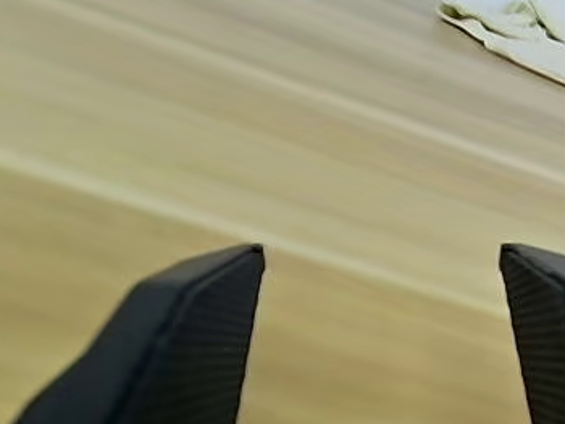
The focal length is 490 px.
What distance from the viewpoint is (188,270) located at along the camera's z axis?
0.08 m

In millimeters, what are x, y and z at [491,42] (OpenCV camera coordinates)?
(191, -155, 435)

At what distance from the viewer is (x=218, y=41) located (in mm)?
257

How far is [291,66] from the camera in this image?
0.26m

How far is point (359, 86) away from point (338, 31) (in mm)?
83

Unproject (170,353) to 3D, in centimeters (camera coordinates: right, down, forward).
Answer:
(-1.4, 1.8, 6.3)

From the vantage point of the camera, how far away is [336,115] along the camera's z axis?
0.756ft

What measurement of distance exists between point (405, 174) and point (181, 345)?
0.515ft

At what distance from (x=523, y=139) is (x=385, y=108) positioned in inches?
3.62

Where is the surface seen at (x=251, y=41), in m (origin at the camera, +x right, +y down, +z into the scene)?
(-0.016, -0.093, 0.270)

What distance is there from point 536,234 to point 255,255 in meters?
0.15

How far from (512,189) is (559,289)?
0.554 feet

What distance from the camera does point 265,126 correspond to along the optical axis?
0.668ft

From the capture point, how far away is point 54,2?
237 millimetres

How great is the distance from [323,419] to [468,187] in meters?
0.14

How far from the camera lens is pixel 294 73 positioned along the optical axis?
0.25 metres

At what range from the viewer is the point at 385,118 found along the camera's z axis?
0.796ft

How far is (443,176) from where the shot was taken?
0.21 m
